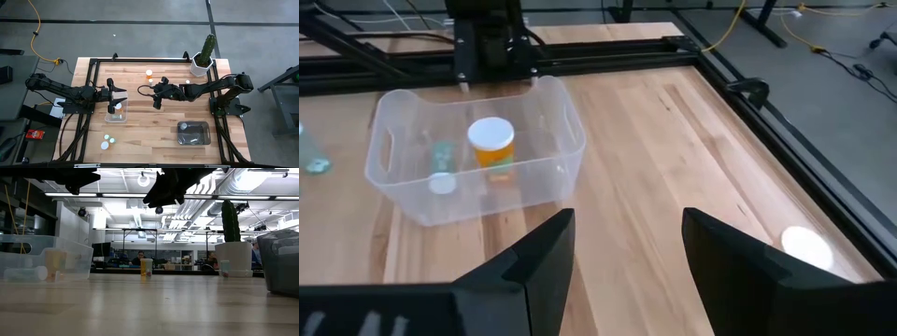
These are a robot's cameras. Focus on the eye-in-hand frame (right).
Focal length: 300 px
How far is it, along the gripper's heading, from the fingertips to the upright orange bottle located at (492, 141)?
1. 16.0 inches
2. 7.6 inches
2
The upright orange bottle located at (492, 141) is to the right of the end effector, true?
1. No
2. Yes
1
